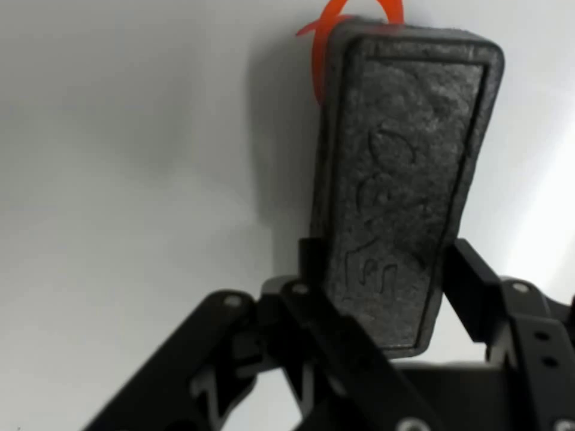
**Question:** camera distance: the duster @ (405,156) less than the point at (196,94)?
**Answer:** yes

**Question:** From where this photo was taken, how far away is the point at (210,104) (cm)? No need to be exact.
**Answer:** ~18 cm

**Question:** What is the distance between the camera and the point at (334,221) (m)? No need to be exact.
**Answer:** ~0.15 m

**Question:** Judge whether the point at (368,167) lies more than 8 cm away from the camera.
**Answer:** yes

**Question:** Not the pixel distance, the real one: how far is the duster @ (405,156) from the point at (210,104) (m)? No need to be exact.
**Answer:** ~0.08 m

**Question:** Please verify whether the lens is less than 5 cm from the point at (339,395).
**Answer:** no

